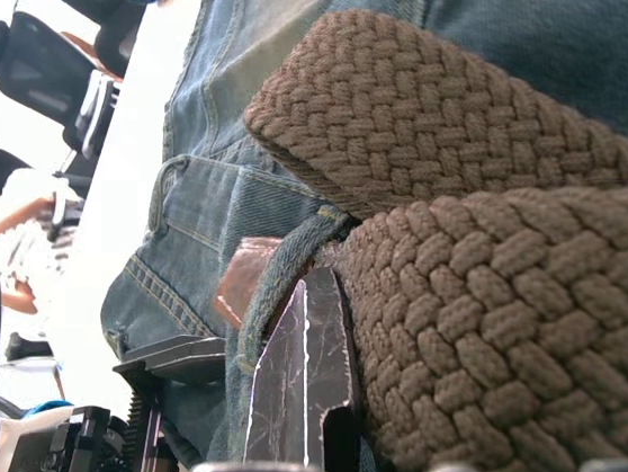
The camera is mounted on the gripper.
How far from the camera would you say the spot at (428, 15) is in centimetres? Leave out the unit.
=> 13.8
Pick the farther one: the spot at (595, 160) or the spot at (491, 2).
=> spot at (491, 2)
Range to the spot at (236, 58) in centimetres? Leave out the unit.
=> 27.4
